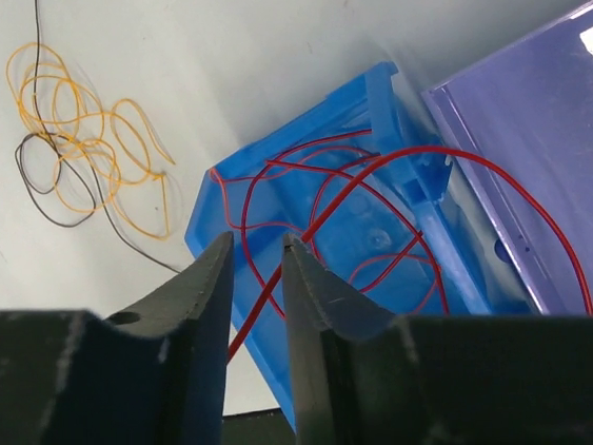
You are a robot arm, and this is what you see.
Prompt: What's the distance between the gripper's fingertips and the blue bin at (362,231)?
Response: 0.20m

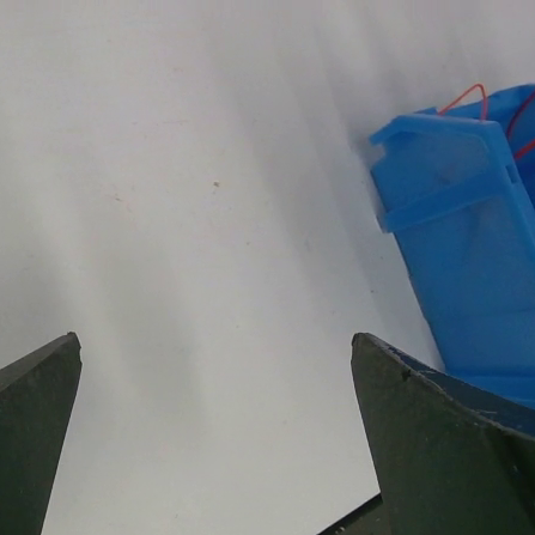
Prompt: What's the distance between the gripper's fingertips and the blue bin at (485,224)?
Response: 0.23m

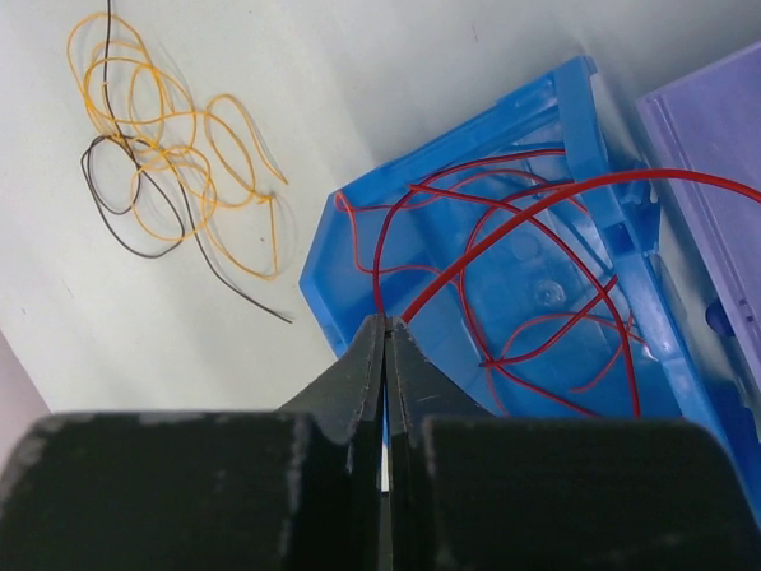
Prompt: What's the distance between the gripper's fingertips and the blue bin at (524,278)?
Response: 0.18m

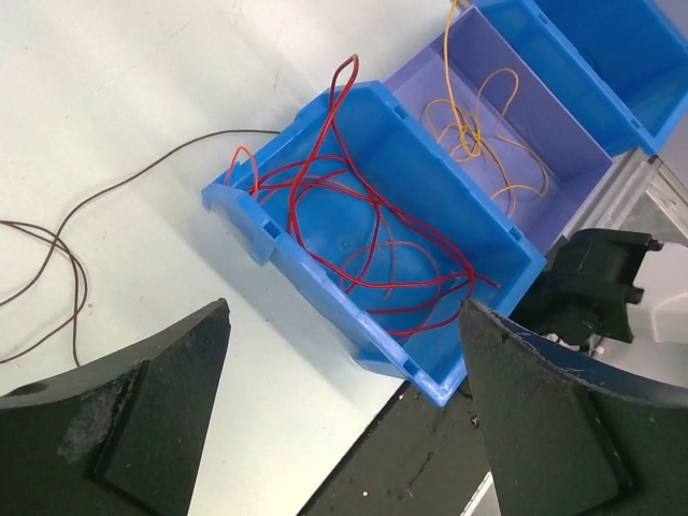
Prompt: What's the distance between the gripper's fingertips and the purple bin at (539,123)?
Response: 0.42m

